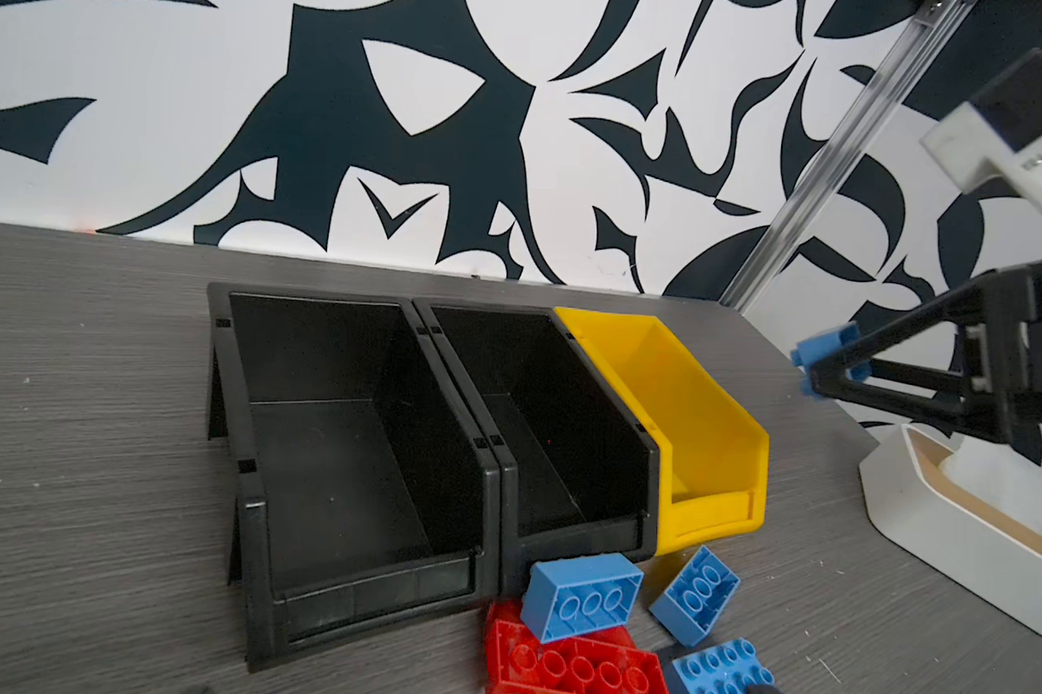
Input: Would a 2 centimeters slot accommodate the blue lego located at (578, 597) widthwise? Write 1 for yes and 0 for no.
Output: 0
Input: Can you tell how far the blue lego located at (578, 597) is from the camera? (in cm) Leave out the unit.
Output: 28.3
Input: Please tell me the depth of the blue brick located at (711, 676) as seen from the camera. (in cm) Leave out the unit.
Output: 30.5
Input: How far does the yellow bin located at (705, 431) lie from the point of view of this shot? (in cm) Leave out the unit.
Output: 42.6
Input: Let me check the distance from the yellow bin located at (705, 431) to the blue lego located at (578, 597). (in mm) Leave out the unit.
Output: 209
